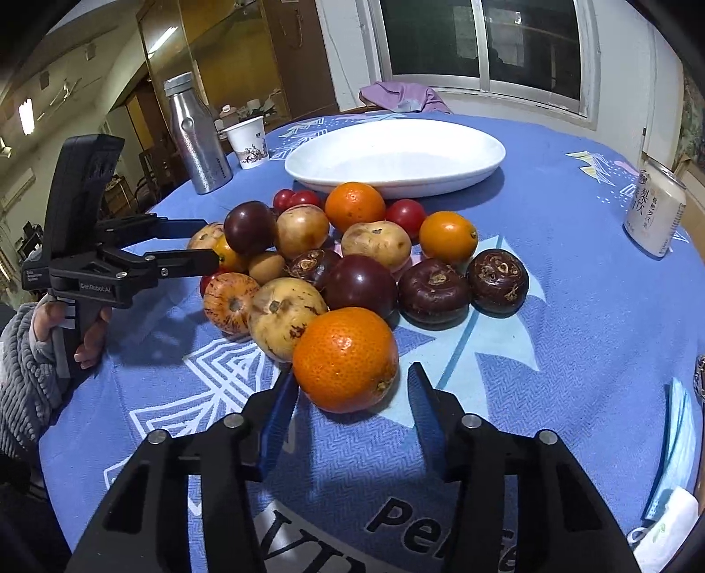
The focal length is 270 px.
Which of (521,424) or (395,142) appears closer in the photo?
(521,424)

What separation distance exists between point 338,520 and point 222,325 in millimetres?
126

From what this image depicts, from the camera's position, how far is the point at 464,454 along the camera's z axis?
63 mm

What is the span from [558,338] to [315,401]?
0.457ft

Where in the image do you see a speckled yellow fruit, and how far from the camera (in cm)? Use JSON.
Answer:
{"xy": [287, 318], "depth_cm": 12.5}

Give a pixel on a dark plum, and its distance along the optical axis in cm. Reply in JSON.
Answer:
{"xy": [359, 282], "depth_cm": 13.3}

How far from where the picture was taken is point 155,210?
0.369 m

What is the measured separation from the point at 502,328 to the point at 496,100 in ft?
4.445

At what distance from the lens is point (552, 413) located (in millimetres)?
100

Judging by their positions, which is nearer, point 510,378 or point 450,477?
point 450,477

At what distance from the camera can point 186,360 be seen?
0.526 feet

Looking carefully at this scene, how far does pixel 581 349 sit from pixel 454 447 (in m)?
0.120

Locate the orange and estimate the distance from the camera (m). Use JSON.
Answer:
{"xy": [346, 359], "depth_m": 0.099}

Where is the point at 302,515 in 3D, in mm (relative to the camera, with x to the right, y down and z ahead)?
(-23, 94, 90)

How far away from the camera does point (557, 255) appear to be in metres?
0.168

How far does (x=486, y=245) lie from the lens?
0.611 ft

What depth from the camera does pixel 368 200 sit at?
183 mm

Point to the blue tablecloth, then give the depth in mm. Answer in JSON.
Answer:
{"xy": [573, 353], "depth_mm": 117}

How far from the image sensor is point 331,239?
0.716ft

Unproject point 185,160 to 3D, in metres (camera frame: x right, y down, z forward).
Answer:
(-0.274, -0.226, 0.334)

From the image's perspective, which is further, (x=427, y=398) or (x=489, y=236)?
(x=489, y=236)
